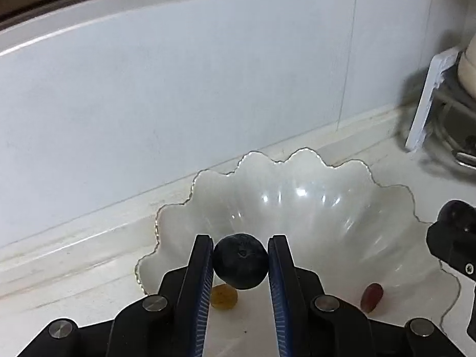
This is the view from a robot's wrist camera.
Q: Checking: how far is the scalloped white bowl seen at (352,231) from my camera right now in cm? A rough figure will do.
A: The camera is 33 centimetres from the scalloped white bowl seen at (352,231).
Q: Checking: how far is the small round dark fruit seen at (239,256) from my camera right now in cm? A rough figure will do.
A: The camera is 12 centimetres from the small round dark fruit seen at (239,256).
Q: Checking: how far is the reddish fruit seen at (372,293) from my camera right now in cm? A rough figure will do.
A: The camera is 27 centimetres from the reddish fruit seen at (372,293).
Q: I'm curious how wide the small round dark fruit seen at (239,256) is. [cm] A rough figure will do.
A: roughly 2 centimetres
Q: How far is it from the reddish fruit seen at (372,293) over to the scalloped white bowl seen at (352,231) in cm? A rough figure will do.
A: Roughly 8 centimetres.
